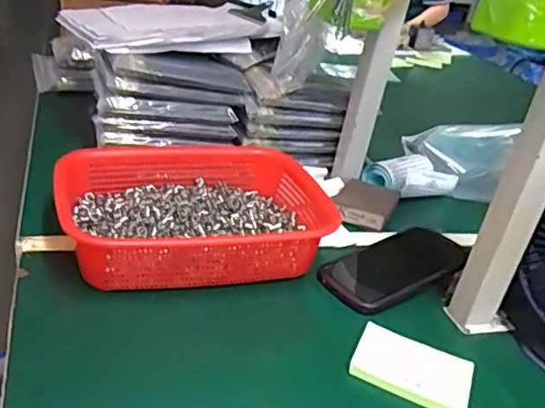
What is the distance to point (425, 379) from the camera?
51.0 centimetres

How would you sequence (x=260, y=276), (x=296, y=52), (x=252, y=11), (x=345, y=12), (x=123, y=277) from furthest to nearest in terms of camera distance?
(x=252, y=11)
(x=296, y=52)
(x=345, y=12)
(x=260, y=276)
(x=123, y=277)

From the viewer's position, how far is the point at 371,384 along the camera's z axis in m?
0.507

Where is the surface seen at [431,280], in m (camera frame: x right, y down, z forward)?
(0.168, 0.083, 0.642)

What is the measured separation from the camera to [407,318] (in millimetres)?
601

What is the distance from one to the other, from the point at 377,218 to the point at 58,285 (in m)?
0.402

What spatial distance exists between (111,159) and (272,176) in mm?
202

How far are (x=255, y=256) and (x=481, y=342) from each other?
0.784 ft

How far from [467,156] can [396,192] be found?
0.544 feet

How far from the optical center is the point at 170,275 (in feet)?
1.807

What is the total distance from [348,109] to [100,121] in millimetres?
345

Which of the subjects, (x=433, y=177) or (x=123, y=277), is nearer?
(x=123, y=277)

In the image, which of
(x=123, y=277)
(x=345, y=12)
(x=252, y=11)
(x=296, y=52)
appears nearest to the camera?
(x=123, y=277)

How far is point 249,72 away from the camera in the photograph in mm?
834

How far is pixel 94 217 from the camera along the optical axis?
58.3 centimetres

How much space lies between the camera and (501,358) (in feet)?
1.913

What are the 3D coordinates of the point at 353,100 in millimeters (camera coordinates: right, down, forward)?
(109, -144, 818)

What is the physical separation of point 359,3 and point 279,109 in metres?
0.172

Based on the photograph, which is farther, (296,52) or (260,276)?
(296,52)

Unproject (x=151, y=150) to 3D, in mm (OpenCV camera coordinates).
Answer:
(-150, -67, 697)

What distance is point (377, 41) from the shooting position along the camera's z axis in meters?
0.744

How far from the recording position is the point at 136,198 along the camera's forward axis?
645mm

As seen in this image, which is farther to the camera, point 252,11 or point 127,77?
point 252,11
